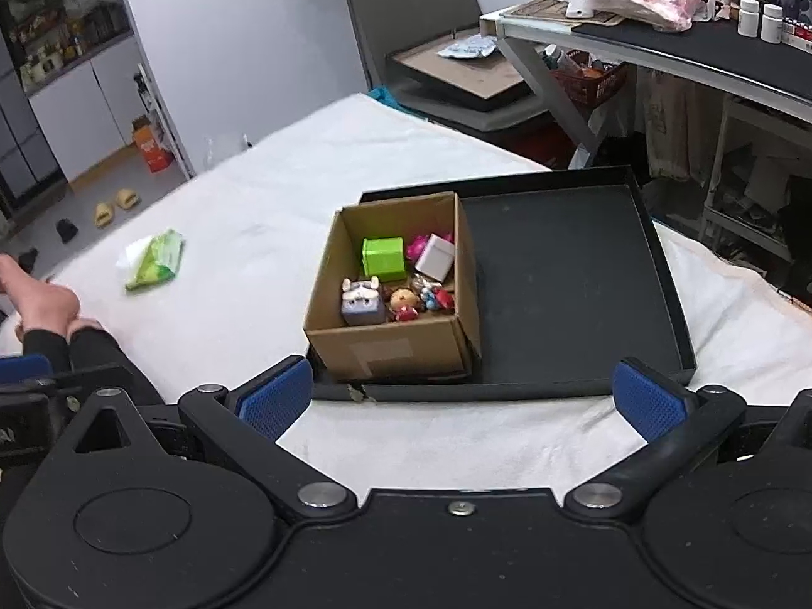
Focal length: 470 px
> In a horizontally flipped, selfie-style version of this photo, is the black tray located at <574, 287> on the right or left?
left
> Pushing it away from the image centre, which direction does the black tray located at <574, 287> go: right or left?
right
